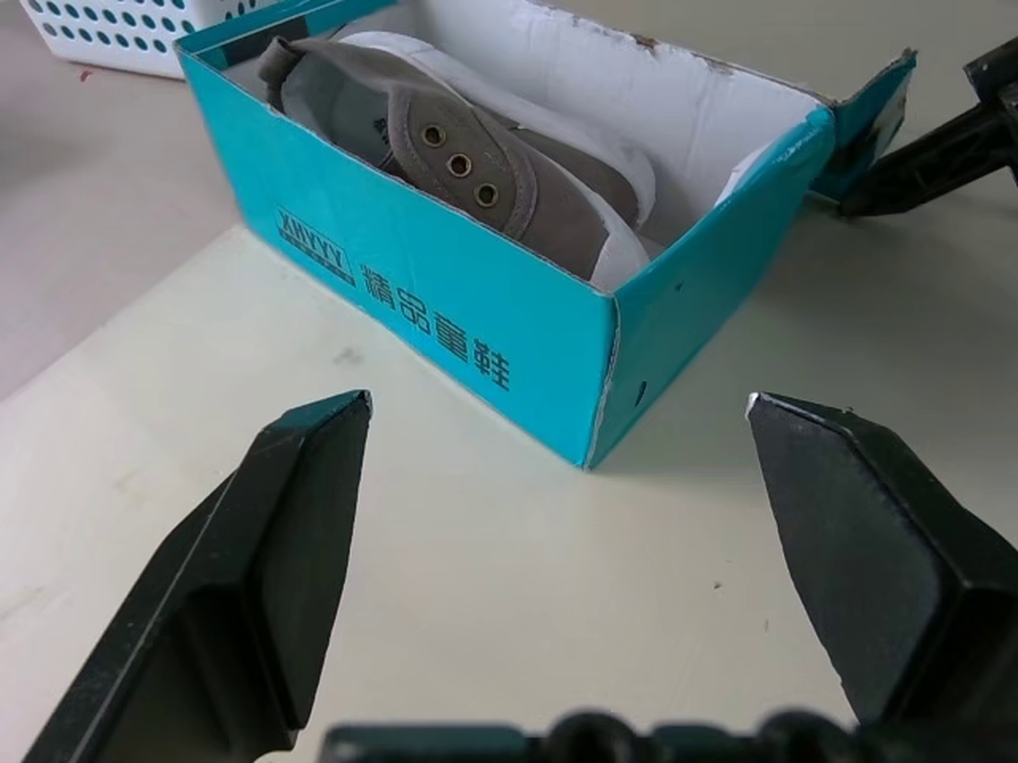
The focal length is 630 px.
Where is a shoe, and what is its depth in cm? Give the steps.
Location: (613, 167)
Edges: (389, 31), (655, 201)
Size in pixels = sqrt((655 - 389)^2 + (201 - 31)^2) = 316 px
Actual size: about 12.7 cm
Depth = focal length * actual size / size in pixels = 630 * 12.7 / 316 = 25.3 cm
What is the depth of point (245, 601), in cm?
6.0
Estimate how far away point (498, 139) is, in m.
0.215
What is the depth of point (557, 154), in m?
0.237
